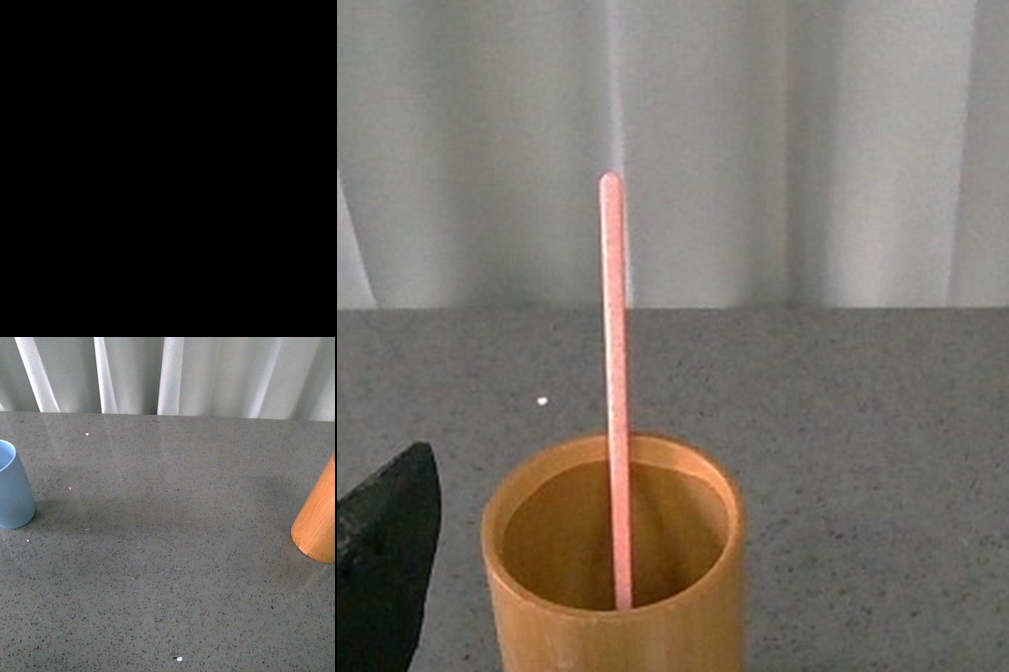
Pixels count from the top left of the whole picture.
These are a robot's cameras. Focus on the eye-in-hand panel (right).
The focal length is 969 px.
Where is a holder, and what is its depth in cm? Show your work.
Position in the image: (619, 656)
Edge pixels: (498, 629), (741, 629)
Size in the image = 741 − 498 = 243 px
True size ≈ 7.4 cm
Distance from the camera = focal length × true size / size in the image = 969 × 7.4 / 243 = 29.5 cm
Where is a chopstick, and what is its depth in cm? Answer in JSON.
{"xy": [611, 391], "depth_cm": 32.4}
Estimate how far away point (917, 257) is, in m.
0.624
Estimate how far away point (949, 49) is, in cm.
54.5
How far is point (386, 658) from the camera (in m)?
0.087
